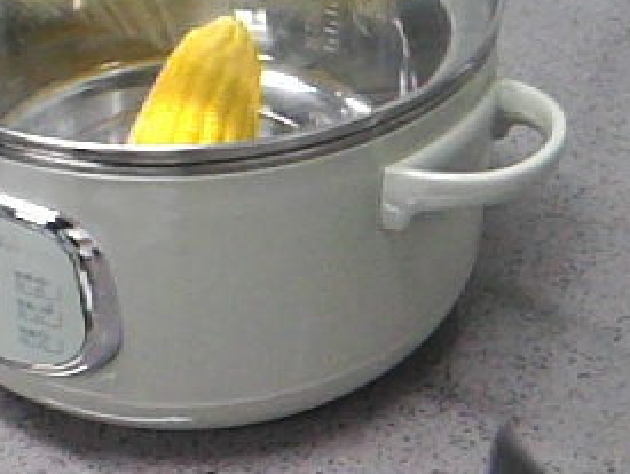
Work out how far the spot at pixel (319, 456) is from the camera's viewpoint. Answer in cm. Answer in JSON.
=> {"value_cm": 42.8}
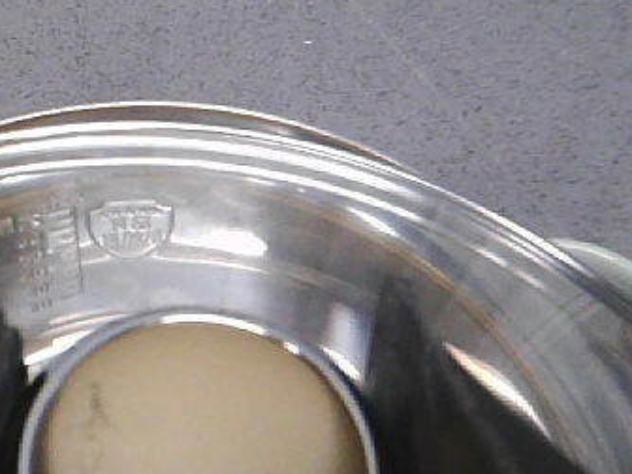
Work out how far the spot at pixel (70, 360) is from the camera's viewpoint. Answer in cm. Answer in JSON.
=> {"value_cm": 10.5}
